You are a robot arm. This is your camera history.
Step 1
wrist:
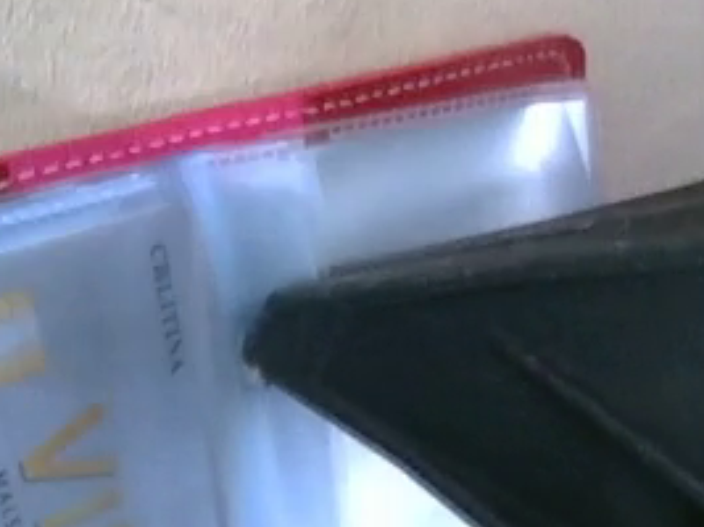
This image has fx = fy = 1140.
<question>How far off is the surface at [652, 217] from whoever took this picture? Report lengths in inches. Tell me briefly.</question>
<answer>About 6.0 inches.</answer>
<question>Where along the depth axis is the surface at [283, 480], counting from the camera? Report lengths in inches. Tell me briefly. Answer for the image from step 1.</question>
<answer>About 7.0 inches.</answer>
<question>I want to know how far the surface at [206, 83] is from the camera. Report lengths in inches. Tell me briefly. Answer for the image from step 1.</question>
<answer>Depth: 6.4 inches.</answer>
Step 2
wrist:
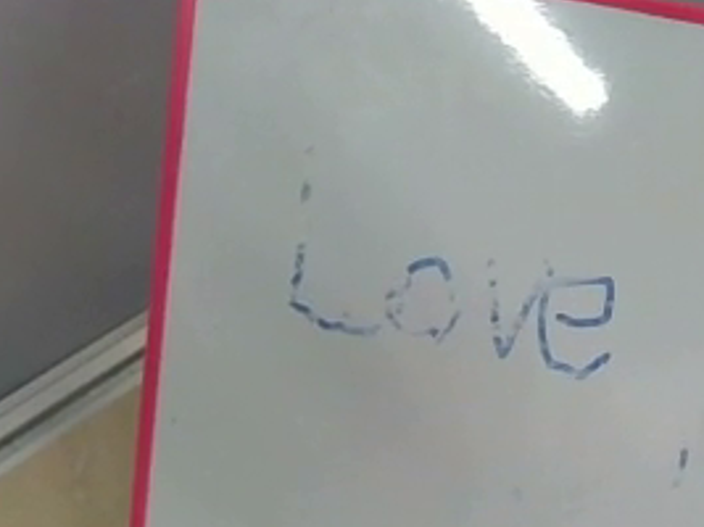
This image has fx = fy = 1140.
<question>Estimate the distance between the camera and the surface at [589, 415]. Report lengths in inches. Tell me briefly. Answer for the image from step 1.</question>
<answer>Estimated at 5.9 inches.</answer>
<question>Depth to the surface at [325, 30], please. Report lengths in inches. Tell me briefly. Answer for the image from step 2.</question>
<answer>Roughly 15.2 inches.</answer>
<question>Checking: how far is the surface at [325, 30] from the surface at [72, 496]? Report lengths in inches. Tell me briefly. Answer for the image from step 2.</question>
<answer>That's roughly 9.5 inches.</answer>
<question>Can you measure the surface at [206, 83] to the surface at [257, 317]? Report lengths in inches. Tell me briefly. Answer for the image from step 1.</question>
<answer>Looks like 1.3 inches.</answer>
